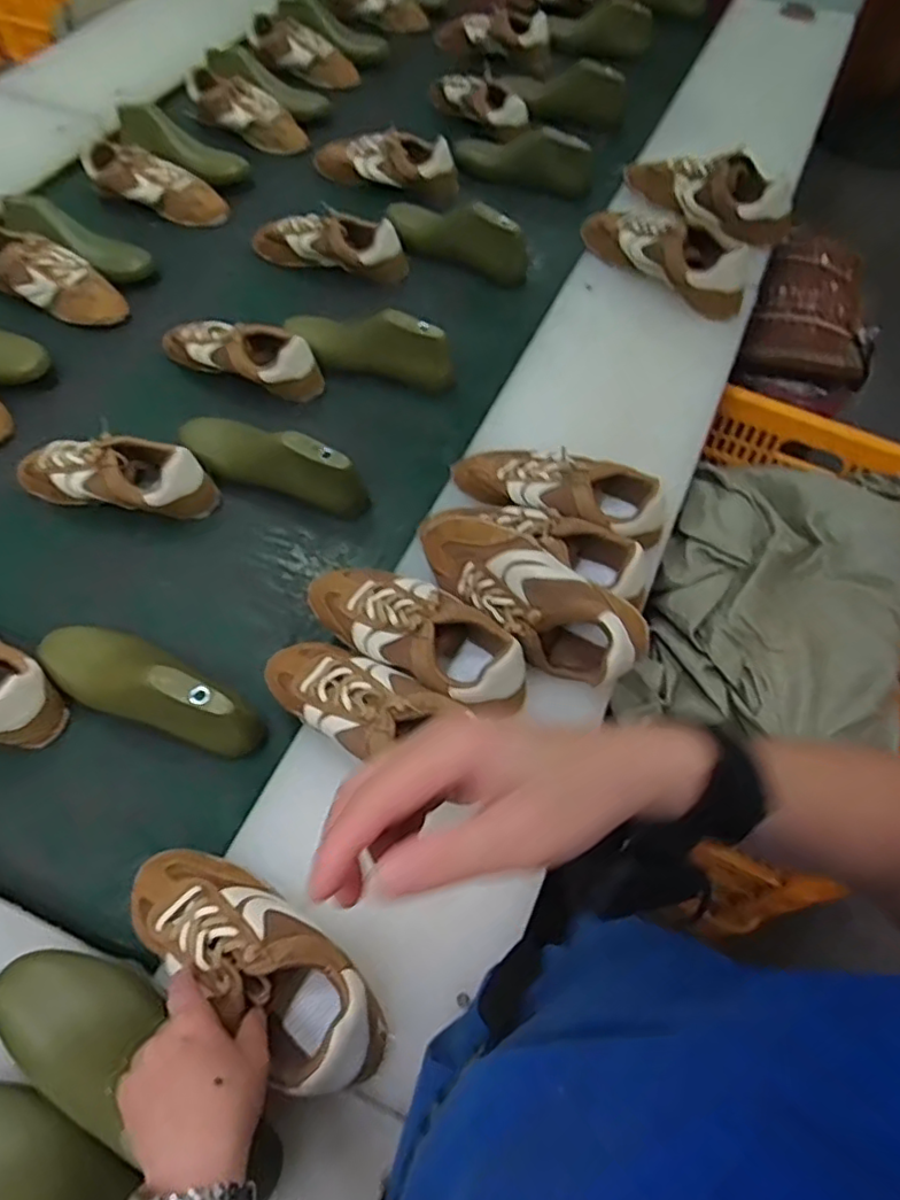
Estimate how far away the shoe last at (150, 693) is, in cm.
63.1
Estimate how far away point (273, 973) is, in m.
0.452
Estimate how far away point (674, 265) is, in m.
0.857
